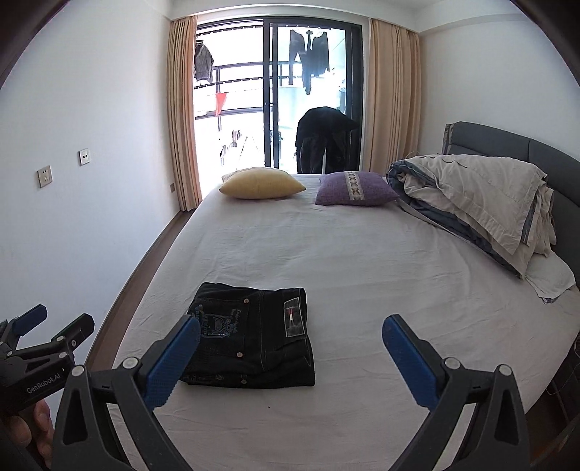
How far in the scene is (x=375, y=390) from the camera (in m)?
0.319

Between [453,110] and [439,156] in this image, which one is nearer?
[439,156]

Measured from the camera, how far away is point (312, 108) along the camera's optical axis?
6.625 feet

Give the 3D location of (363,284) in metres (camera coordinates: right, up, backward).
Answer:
(0.197, -0.092, -0.572)

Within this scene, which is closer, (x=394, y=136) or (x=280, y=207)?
(x=280, y=207)

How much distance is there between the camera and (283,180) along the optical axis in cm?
110.4

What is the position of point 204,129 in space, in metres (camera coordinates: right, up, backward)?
(-1.394, 1.977, -3.036)

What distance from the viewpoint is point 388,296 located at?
53.2 centimetres

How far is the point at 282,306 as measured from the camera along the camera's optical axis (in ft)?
1.458

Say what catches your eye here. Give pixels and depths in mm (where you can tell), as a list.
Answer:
- yellow pillow (262, 183): 1072 mm
- bunched duvet (482, 202)
- grey headboard (525, 148)
- purple pillow (355, 188): 1074 mm

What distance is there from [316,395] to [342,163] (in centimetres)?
243.6

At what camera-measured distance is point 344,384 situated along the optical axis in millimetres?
334

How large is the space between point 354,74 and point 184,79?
2.045 m

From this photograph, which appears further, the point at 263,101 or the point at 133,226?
the point at 263,101

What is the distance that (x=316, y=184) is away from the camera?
1.396 metres

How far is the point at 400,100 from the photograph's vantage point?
1904mm

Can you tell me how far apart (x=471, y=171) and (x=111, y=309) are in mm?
2341

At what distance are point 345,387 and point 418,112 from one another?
2.921 meters
